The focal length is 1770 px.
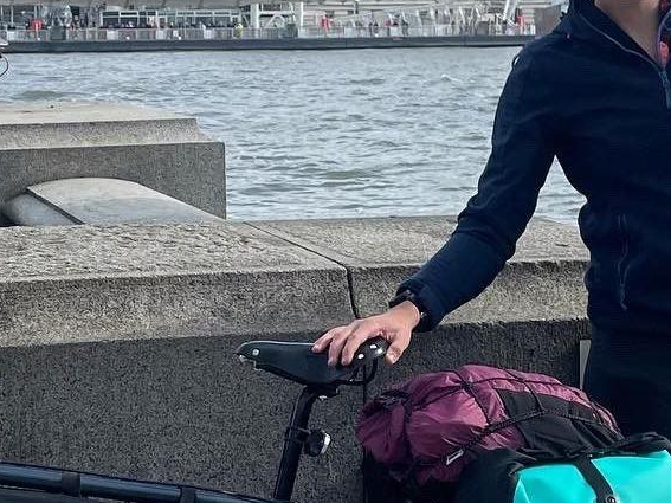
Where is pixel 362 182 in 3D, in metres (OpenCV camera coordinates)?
(0.29, -0.75, 19.37)

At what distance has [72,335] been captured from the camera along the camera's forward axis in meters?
2.75

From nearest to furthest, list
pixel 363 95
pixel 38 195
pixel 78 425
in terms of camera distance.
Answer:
pixel 78 425 → pixel 38 195 → pixel 363 95

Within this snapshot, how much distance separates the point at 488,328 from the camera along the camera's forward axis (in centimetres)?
295

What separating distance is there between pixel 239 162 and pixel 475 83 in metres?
33.8

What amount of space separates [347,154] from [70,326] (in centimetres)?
2132

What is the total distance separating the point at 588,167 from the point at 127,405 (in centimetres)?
80

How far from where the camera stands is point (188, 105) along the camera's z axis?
1547 inches

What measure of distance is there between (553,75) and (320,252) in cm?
64

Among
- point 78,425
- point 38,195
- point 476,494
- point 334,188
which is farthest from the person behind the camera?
point 334,188

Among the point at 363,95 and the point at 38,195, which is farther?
the point at 363,95

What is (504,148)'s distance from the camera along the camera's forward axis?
8.87ft

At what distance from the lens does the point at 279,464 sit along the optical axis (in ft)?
8.69

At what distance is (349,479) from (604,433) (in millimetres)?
663

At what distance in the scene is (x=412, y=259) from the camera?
9.90 ft

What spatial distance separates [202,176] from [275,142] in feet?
62.8

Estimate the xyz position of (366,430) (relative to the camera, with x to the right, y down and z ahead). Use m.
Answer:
(0.04, 0.25, 2.49)

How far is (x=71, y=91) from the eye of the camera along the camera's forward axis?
47.2 meters

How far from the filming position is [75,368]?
2.75 m

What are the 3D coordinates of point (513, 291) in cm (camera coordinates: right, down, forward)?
(30, 7, 302)

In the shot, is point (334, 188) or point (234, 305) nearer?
point (234, 305)

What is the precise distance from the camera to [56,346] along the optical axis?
2727 mm

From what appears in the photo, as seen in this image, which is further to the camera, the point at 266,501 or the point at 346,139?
the point at 346,139
